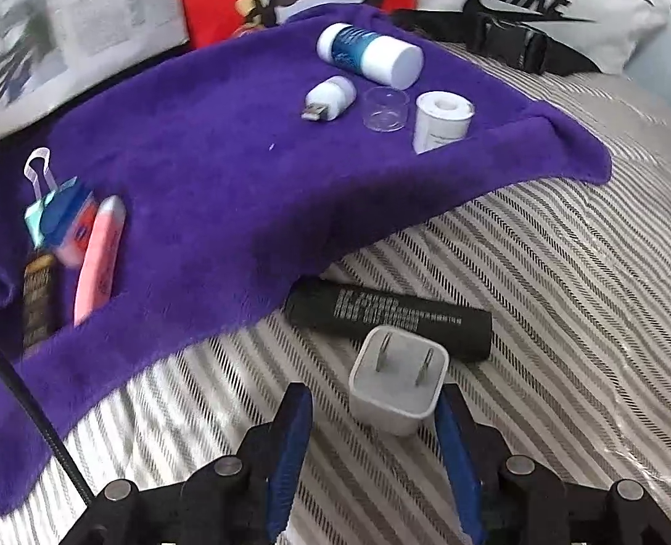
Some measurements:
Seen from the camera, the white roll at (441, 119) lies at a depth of 7 inches.
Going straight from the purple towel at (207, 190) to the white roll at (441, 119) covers 5 inches.
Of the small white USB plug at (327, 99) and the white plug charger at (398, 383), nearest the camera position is the white plug charger.
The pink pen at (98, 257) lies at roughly 6 inches from the camera.
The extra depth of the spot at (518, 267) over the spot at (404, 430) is 2 inches.
